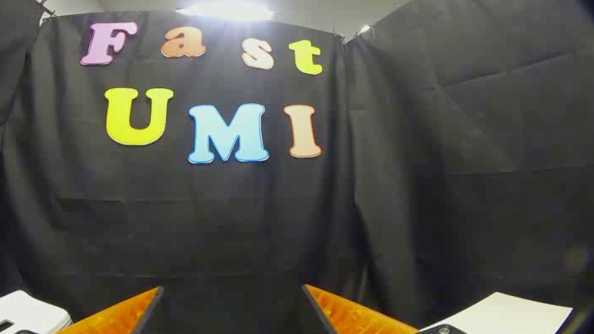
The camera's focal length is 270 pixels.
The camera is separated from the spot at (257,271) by 117.0 cm.
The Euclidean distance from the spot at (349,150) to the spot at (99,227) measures 129.1 cm.
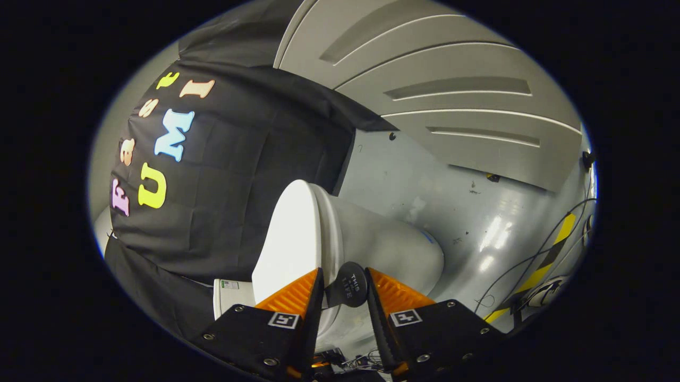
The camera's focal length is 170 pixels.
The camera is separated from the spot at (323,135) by 110.3 cm.
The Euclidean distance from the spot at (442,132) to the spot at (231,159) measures 107.2 cm.
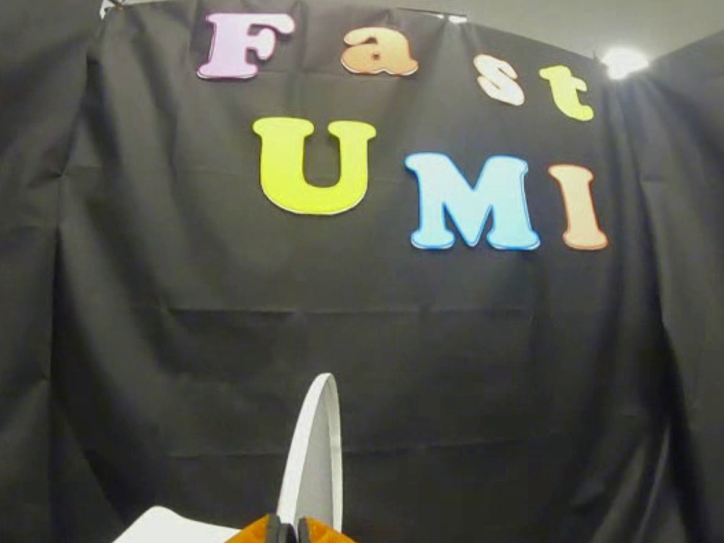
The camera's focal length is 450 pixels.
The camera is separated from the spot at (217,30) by 120.3 cm.
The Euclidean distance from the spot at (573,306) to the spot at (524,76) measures 96.0 cm.
